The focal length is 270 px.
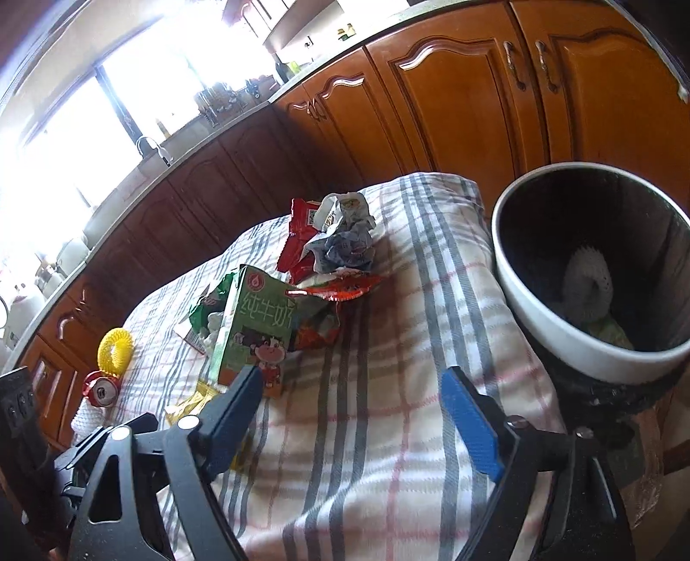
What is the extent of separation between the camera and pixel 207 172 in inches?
45.91

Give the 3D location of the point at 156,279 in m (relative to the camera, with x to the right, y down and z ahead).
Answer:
(-1.118, -0.097, 1.232)

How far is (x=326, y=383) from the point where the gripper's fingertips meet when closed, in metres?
0.046

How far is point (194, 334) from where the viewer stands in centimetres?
24.7

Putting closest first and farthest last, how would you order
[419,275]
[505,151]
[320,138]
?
[419,275], [505,151], [320,138]

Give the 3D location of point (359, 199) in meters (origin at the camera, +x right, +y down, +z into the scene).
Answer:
(0.007, -0.079, 0.206)

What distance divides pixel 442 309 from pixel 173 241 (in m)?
1.519

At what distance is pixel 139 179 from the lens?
4.165ft

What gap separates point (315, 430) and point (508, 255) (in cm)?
16.6

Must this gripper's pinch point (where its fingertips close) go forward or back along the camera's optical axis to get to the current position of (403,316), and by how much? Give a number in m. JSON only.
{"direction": "forward", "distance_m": 0.041}

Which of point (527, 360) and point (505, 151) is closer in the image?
point (527, 360)

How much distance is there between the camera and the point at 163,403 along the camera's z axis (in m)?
0.232

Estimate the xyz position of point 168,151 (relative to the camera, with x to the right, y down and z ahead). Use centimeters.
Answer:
(-122.1, -97.5, 127.4)

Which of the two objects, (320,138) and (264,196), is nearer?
(320,138)

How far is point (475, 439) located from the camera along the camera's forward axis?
0.073 m

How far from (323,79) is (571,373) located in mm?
1072

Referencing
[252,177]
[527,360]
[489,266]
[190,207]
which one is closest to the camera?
[527,360]

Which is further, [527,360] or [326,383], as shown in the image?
[326,383]

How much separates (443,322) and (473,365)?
0.110 feet

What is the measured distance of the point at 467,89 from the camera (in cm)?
42.6

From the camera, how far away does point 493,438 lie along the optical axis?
0.205 ft

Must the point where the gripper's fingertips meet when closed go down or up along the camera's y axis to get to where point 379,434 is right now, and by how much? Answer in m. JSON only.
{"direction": "down", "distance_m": 0.040}

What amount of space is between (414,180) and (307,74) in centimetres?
88.7

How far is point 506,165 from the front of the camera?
515 mm

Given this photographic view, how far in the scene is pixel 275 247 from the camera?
34.7cm

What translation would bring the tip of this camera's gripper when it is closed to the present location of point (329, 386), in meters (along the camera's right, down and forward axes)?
(-0.015, 0.021, 0.036)

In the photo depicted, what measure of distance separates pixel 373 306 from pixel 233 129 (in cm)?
145.5
